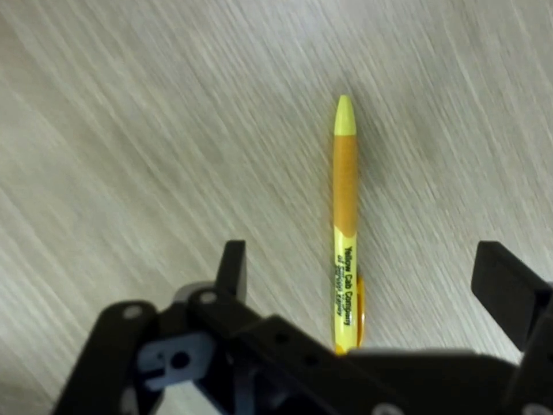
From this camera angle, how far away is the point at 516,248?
0.199 meters

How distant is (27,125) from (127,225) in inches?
2.27

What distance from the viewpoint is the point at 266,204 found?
19.0cm

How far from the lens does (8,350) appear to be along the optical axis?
0.690 ft

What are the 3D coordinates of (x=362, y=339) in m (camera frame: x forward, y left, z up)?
(0.208, -0.042, -0.065)

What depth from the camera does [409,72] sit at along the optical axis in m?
0.175

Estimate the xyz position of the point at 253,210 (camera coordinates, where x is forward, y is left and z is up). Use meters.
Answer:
(0.191, 0.010, -0.001)

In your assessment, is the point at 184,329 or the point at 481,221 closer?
the point at 184,329

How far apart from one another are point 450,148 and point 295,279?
92 mm

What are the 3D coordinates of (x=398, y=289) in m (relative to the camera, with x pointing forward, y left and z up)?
(0.205, -0.059, -0.040)

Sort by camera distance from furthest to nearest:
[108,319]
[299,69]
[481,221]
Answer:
[481,221]
[299,69]
[108,319]

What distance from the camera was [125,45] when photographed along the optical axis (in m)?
0.170

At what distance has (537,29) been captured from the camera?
171 mm

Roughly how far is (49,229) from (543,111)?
22.3 cm

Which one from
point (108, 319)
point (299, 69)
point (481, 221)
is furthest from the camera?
point (481, 221)

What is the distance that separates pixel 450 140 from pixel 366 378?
13.6 centimetres

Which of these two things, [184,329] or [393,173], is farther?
[393,173]

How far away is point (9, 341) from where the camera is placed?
20.9cm

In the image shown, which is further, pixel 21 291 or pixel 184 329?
pixel 21 291

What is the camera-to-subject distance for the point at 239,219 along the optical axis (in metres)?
0.192

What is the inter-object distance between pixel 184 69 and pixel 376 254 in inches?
4.66

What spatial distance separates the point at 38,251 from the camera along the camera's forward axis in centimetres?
19.5

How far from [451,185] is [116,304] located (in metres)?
0.149
